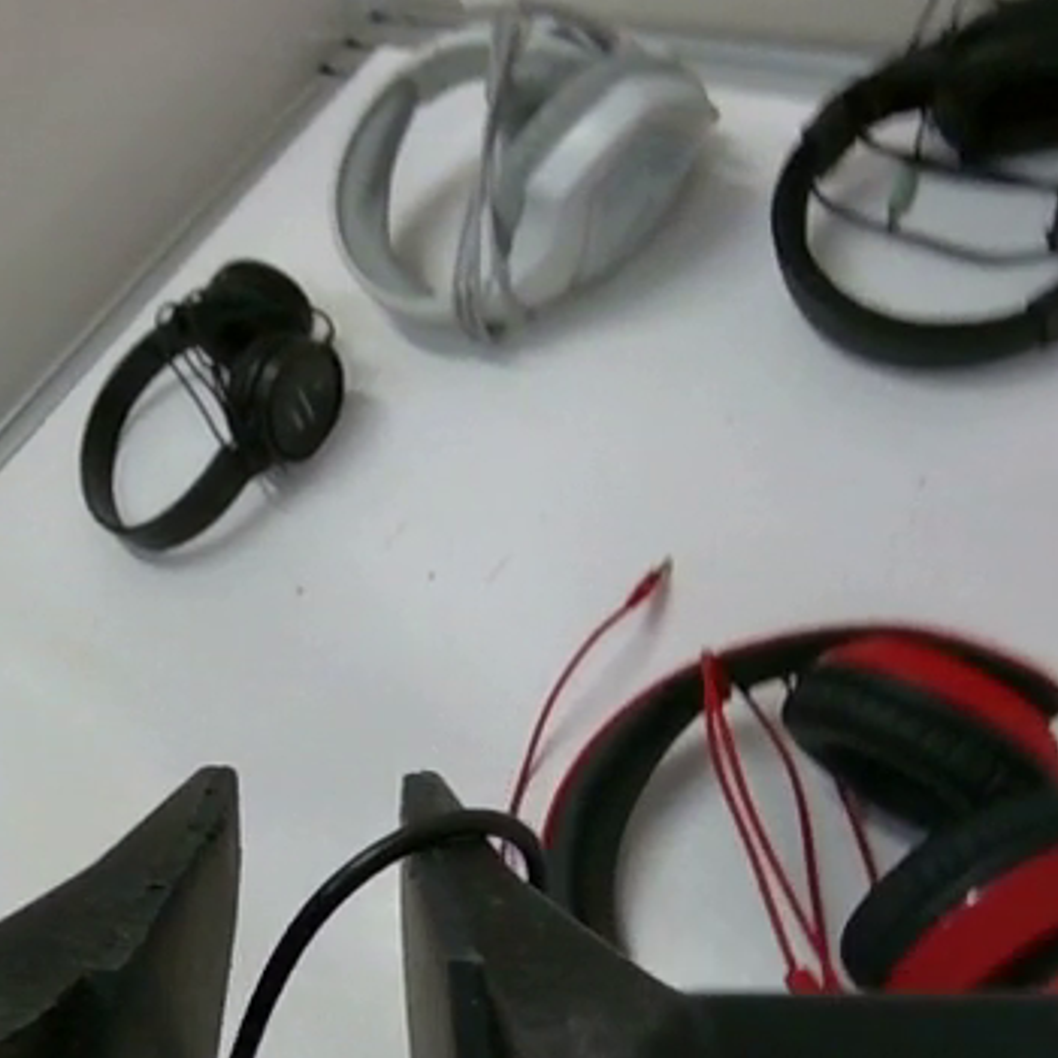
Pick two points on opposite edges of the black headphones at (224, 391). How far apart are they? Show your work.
Physical size ≈ 17.1 cm
Opposite edges: (83, 493), (324, 320)
Size in the image = √((324 - 83)² + (493 - 320)²) = 297 px
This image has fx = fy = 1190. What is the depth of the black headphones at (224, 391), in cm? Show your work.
Depth = focal length × physical size / size in the image = 1190 × 17.1 / 297 = 68.5 cm
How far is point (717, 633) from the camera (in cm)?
49.2
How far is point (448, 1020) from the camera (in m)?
0.074
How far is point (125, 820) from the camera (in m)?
0.578
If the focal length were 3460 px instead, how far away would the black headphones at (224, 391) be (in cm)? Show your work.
Depth = focal length × physical size / size in the image = 3460 × 17.1 / 297 = 199.2 cm
